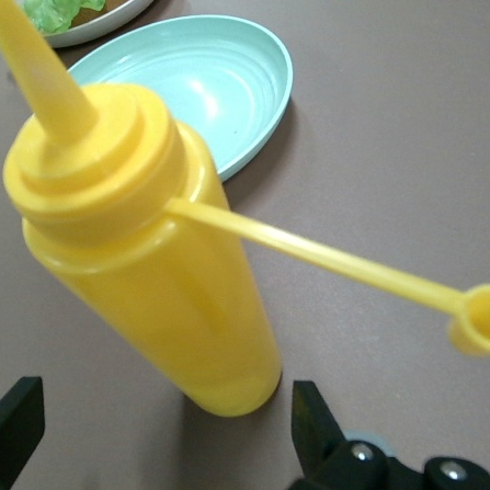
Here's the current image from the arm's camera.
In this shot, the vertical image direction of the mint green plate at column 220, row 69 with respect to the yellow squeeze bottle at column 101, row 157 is up.
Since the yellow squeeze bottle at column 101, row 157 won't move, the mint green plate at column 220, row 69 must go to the left in the image to meet it.
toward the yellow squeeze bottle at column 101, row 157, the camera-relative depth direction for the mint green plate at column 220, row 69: closer
